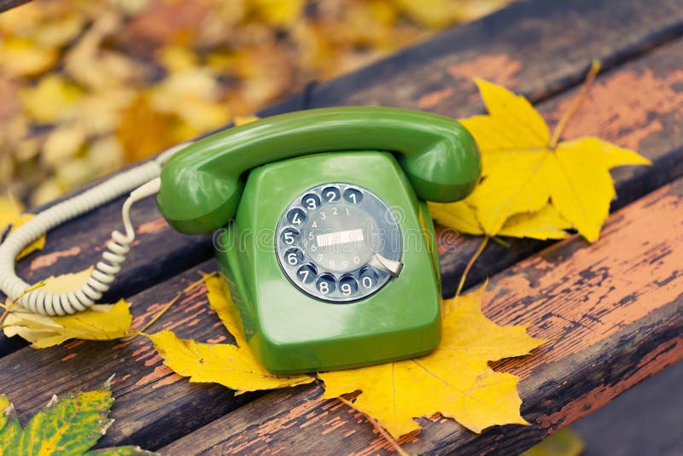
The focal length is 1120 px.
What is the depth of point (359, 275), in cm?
75.4
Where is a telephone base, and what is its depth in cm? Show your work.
Location: (312, 317)
Opposite edges: (245, 190), (414, 356)
Apparent size = sqrt((414 - 245)^2 + (356 - 190)^2) = 237 px
Physical size: about 15.8 cm
Distance from the camera = focal length * physical size / apparent size = 1120 * 15.8 / 237 = 74.7 cm
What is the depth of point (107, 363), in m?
0.78
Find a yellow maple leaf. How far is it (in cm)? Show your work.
Location: (444, 376)
Opposite edges: (323, 396), (543, 342)
Apparent size = sqrt((543 - 323)^2 + (396 - 342)^2) = 227 px
Physical size: about 15.0 cm
Distance from the camera = focal length * physical size / apparent size = 1120 * 15.0 / 227 = 74.0 cm
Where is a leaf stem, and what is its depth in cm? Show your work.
Location: (167, 306)
Opposite edges: (123, 341), (214, 272)
Apparent size = sqrt((214 - 123)^2 + (341 - 272)^2) = 114 px
Physical size: about 8.0 cm
Distance from the camera = focal length * physical size / apparent size = 1120 * 8.0 / 114 = 78.6 cm
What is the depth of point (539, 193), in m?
0.84
